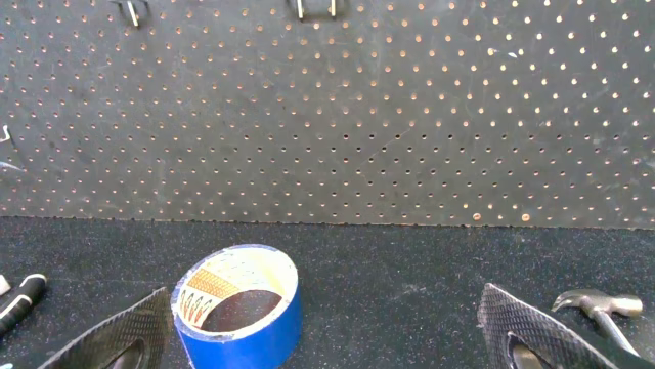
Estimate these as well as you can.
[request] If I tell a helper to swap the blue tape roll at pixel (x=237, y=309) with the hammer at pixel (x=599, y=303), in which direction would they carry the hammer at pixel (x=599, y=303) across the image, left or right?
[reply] left
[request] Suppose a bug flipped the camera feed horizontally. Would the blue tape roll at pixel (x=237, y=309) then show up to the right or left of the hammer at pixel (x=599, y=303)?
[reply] right
